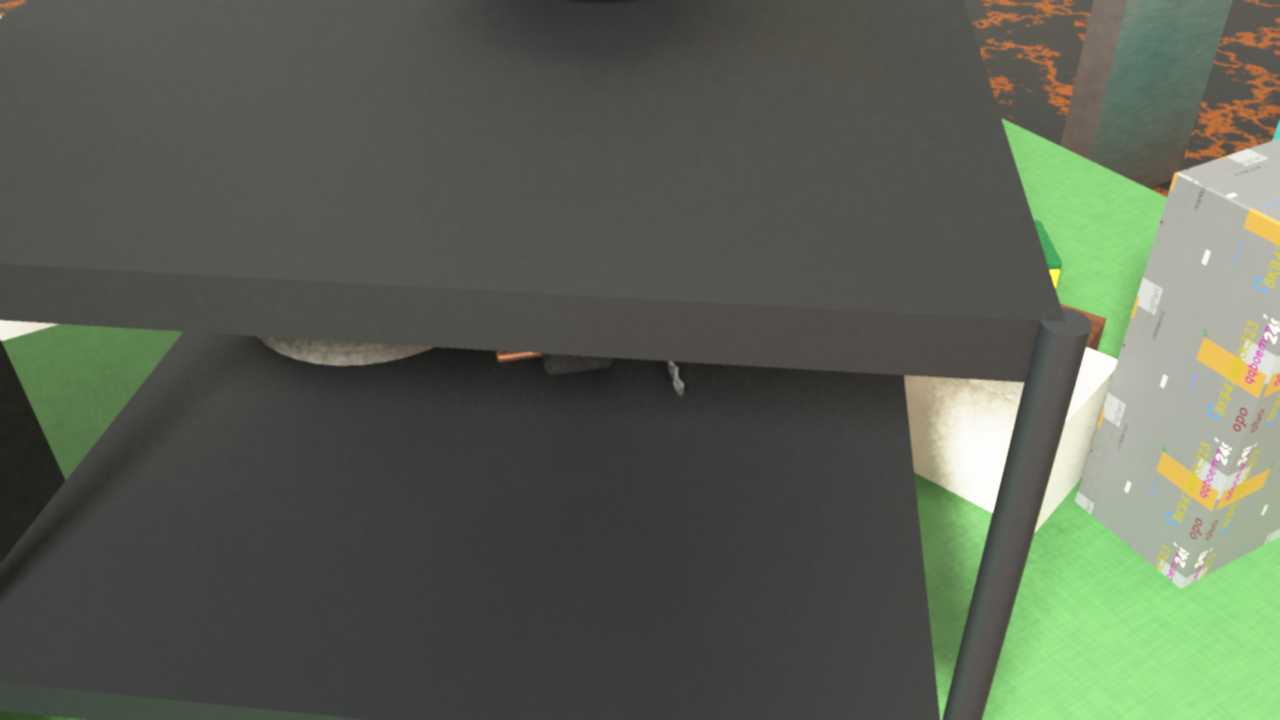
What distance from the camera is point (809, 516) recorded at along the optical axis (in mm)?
359

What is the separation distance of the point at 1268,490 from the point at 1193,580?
0.056 meters

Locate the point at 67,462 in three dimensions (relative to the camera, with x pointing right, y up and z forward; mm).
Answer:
(-327, -59, 625)

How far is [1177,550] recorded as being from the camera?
52.8 centimetres

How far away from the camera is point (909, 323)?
0.658 ft

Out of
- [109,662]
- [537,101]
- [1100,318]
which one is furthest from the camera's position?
[1100,318]

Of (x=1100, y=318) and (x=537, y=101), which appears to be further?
(x=1100, y=318)

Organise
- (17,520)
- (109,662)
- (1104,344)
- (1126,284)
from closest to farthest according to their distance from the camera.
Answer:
(109,662) → (17,520) → (1104,344) → (1126,284)

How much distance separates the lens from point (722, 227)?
22.5 centimetres

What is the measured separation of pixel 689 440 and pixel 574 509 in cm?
5.2

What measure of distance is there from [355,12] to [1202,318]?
0.371m

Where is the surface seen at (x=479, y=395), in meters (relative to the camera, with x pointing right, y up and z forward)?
(-0.061, -0.013, 0.413)

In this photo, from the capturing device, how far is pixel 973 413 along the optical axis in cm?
55.5

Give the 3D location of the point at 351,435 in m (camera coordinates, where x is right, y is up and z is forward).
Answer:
(-0.105, -0.027, 0.396)

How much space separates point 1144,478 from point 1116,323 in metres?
0.208

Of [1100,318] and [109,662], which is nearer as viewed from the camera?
[109,662]

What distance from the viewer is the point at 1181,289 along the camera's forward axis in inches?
18.92

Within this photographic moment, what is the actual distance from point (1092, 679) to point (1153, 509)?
9.4 centimetres

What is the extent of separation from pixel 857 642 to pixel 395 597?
14.0cm

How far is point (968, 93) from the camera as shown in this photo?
276 mm

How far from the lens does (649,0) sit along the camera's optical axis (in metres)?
0.336

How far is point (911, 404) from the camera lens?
58.1cm
